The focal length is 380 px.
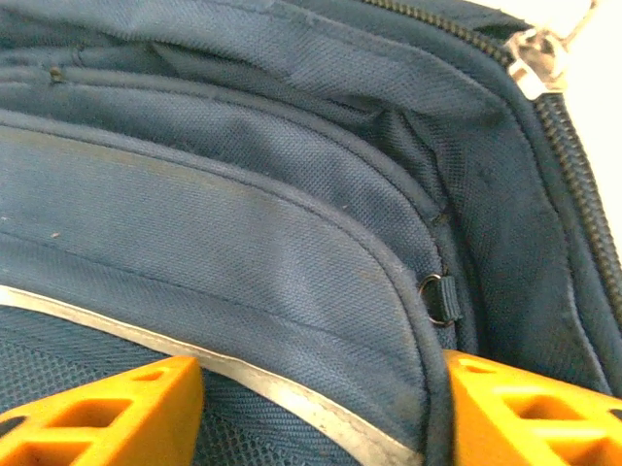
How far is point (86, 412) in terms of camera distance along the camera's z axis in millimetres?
72

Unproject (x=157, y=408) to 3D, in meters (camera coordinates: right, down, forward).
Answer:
(-0.027, 0.033, 0.069)

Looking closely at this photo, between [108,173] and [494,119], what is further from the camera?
[108,173]

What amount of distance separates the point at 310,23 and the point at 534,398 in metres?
0.090

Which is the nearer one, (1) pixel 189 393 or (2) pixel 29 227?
(1) pixel 189 393

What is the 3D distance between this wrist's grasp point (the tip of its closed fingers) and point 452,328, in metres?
0.037

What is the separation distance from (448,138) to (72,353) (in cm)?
10.7

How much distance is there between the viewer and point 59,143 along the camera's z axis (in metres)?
0.109

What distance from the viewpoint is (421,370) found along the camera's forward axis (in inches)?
3.18

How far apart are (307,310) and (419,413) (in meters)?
0.032

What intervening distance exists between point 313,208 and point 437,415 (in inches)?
2.05

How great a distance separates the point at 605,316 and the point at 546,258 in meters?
0.014

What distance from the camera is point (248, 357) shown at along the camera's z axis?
85mm

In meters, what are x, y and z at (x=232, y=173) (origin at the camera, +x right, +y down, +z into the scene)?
(-0.019, -0.014, 0.095)

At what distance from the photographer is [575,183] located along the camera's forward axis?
0.216 feet

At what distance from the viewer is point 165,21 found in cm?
9.9

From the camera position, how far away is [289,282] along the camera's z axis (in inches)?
3.51

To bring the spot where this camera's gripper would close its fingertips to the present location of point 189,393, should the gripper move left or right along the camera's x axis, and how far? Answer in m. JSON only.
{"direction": "left", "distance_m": 0.028}

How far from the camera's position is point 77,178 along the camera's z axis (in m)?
0.106

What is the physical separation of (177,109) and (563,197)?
0.093 metres

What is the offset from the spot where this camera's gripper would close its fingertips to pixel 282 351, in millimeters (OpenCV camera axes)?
(-6, -7, -10)

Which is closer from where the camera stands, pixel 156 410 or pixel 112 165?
pixel 156 410

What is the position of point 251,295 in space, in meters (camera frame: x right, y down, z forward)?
(-0.013, 0.016, 0.090)

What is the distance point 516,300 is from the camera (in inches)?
3.42
